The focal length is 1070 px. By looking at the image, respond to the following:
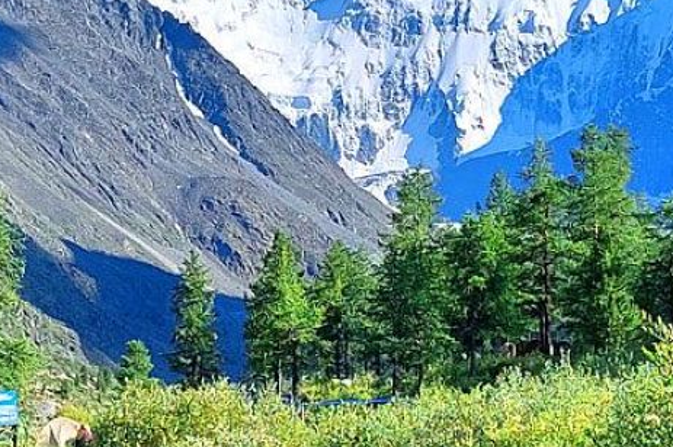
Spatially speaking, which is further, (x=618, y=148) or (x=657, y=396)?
(x=618, y=148)

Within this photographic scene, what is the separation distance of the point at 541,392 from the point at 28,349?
95.5 ft

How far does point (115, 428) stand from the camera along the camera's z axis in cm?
2583

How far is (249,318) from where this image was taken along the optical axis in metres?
71.1

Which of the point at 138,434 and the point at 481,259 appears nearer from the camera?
the point at 138,434

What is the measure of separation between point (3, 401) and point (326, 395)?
33172 mm

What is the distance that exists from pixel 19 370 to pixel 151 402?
1978cm

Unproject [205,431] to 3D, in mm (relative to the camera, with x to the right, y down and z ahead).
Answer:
(-3139, 5006, 25240)

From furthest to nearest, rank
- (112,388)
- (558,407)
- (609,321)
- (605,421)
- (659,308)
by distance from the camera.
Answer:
(659,308), (609,321), (112,388), (558,407), (605,421)

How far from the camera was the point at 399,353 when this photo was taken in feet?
188

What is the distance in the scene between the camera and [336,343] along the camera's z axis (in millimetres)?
76652

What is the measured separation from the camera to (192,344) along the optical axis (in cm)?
7546

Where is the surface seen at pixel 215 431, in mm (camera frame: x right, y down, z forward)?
(-2851, 4930, 24870)

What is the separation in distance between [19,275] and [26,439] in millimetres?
10534

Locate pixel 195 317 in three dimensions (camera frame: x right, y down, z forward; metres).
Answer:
(-10.14, 6.74, 75.95)

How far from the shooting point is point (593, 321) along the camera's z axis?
49949mm

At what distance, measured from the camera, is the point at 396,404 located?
76.8 feet

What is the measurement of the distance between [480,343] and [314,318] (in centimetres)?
1021

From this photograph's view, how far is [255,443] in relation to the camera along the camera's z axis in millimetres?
23369

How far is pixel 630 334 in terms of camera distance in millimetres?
49067

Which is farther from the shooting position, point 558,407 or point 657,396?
point 558,407

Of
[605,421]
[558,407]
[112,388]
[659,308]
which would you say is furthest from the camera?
[659,308]

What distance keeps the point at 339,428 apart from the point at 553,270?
1274 inches
